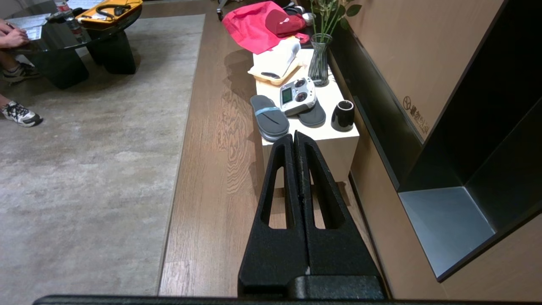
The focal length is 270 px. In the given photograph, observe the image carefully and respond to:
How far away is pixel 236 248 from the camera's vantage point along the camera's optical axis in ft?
3.844

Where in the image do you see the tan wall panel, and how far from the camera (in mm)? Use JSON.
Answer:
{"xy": [416, 121], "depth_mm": 841}

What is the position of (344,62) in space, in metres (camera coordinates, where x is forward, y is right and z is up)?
(1.341, 0.377, 0.421)

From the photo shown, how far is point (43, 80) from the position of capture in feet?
7.048

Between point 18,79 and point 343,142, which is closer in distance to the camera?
point 343,142

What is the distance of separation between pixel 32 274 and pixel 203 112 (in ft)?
3.872

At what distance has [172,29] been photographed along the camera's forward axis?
270.6 cm

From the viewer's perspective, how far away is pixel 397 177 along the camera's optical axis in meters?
0.963

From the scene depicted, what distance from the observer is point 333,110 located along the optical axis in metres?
1.097

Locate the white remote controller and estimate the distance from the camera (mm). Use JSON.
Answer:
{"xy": [297, 95], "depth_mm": 1137}

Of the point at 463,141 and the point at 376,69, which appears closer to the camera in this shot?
the point at 463,141

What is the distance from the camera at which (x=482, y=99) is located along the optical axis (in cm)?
71.3

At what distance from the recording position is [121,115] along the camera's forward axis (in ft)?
5.980

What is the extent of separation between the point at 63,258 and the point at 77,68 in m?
1.497

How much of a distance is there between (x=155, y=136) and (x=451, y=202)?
61.25 inches

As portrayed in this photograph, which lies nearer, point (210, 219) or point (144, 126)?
point (210, 219)

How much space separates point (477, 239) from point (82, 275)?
4.853ft

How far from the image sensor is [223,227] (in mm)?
1248

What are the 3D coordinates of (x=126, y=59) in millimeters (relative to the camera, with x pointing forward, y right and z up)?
(2081, -1081, 673)
